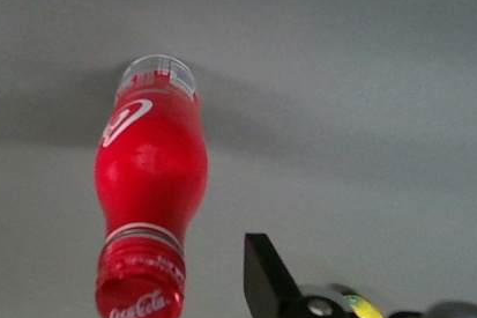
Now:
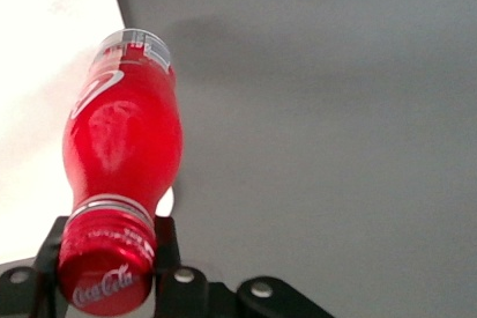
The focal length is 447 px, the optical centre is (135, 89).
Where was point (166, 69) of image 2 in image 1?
moved
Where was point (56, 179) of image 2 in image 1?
out of view
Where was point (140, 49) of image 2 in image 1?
moved
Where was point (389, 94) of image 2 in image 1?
hidden
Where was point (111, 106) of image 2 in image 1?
moved
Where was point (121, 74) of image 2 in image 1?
moved
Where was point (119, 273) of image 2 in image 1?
moved
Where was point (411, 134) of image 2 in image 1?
hidden
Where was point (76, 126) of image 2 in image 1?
moved
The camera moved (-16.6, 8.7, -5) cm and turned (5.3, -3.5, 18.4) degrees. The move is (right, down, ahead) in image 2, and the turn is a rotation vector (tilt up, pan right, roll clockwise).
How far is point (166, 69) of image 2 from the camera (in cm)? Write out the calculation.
Same point in image 1: it moved, so can't triangulate
Depth ≈ 22.3 cm
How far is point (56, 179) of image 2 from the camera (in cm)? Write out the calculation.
Same point in image 1: out of view, so can't triangulate
Depth ≈ 39.3 cm
